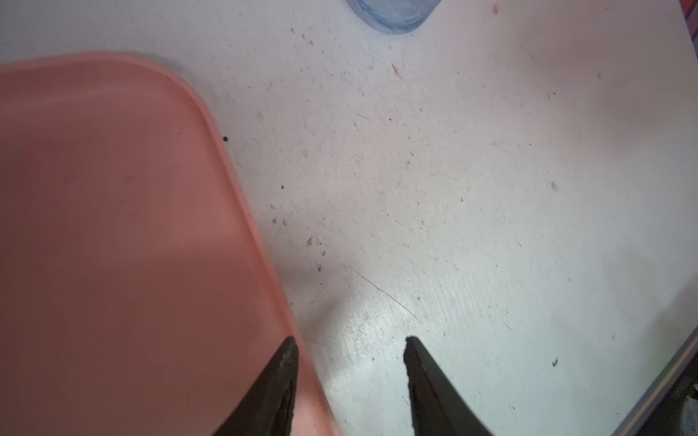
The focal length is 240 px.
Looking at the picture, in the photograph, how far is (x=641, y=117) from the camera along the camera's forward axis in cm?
24.3

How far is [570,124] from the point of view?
205 mm

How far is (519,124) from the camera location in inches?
7.28

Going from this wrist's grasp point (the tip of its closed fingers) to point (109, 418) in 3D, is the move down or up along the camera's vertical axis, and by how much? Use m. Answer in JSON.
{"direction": "down", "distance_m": 0.023}

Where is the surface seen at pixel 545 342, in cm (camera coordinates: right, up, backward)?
(13.8, -8.5, -17.4)

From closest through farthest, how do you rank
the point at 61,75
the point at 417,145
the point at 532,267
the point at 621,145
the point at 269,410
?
the point at 269,410 → the point at 61,75 → the point at 417,145 → the point at 532,267 → the point at 621,145

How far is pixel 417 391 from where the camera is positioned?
0.081m

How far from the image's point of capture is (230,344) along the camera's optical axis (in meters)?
0.109

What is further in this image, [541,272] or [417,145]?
[541,272]

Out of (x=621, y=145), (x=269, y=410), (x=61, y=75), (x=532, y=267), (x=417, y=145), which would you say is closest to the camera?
(x=269, y=410)

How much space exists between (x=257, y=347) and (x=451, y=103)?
0.176 m

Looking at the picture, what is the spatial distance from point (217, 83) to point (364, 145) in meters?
0.080

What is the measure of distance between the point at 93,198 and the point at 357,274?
11.8 cm

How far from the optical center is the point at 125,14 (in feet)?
0.360

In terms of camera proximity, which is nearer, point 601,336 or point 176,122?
point 176,122

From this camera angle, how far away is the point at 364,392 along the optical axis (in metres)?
0.128

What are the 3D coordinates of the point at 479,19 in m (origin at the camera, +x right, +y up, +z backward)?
(0.095, 0.135, -0.181)

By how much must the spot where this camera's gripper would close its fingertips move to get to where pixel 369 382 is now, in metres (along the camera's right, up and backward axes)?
(0.011, -0.033, -0.036)

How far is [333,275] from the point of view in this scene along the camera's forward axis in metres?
0.128

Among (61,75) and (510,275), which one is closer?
(61,75)

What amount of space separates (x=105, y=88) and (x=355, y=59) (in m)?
0.120

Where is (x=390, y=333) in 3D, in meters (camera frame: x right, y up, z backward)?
(0.022, -0.062, -0.136)

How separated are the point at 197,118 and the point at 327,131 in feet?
0.202

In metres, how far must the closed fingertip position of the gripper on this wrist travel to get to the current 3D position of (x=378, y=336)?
0.044

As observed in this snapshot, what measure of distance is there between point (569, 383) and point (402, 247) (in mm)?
165

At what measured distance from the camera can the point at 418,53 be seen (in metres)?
0.159

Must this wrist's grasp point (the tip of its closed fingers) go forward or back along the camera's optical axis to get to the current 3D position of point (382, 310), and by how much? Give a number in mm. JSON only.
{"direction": "forward", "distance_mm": 42}
